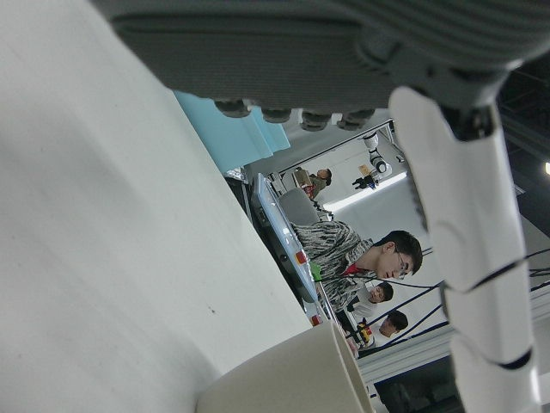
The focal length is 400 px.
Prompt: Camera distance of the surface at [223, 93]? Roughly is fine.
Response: It's roughly 9 centimetres from the lens.

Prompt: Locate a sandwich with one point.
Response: I can't see the sandwich here.

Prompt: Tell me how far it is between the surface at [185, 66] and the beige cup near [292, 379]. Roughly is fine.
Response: Somewhere around 21 centimetres.

